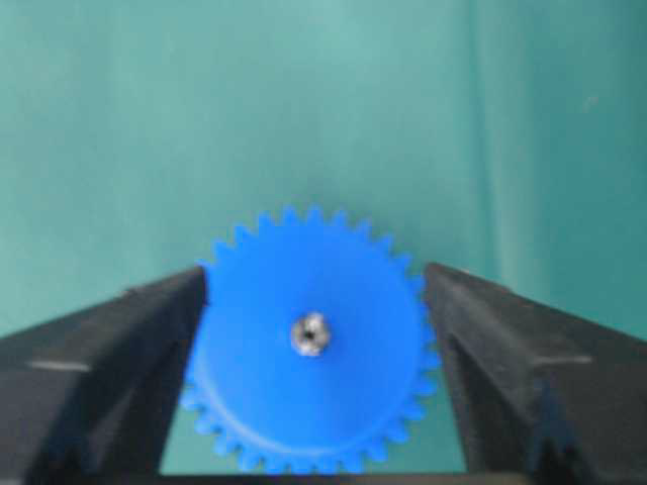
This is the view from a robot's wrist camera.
Has the spot at pixel 330,433 got more than 40 cm of space between it and the camera? (Y/N) Answer: N.
Work out how far the spot at pixel 320,448 is from the camera's viewpoint. Answer: Approximately 20.1 cm.
distance from camera to the spot at pixel 312,168? Answer: Approximately 23.5 cm.
How far is the spot at pixel 132,227 from where the picture was taken? Answer: Approximately 22.6 cm.
Looking at this photo, what's the depth of the spot at pixel 91,54? Answer: Approximately 23.9 cm.
From the camera, how far is the spot at pixel 322,20? Answer: Approximately 24.7 cm.
Say the depth of the spot at pixel 185,195. Answer: Approximately 23.0 cm.
